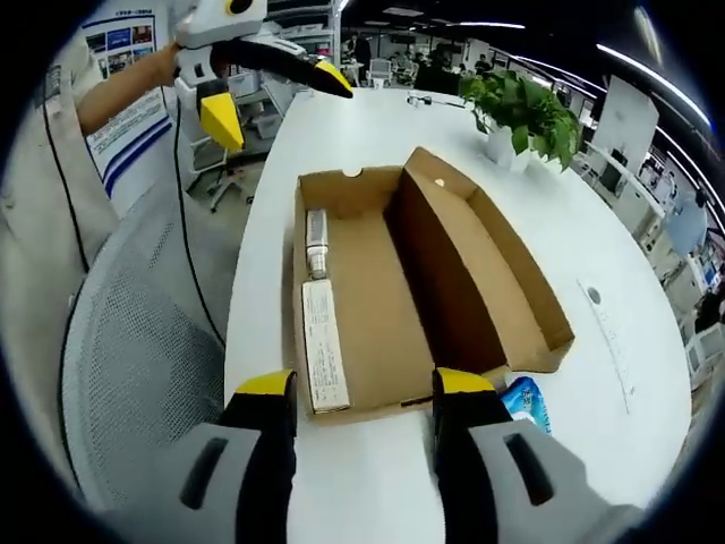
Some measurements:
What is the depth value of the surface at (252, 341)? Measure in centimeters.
About 24.3 centimeters.
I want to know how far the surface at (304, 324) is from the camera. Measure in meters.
It's 0.194 meters away.
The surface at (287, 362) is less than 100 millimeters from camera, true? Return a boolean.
false
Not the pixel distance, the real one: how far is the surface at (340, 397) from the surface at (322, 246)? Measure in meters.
Roughly 0.189 meters in a straight line.
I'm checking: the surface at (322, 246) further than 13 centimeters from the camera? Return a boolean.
true
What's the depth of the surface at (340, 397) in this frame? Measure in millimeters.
It's roughly 157 millimeters from the lens.
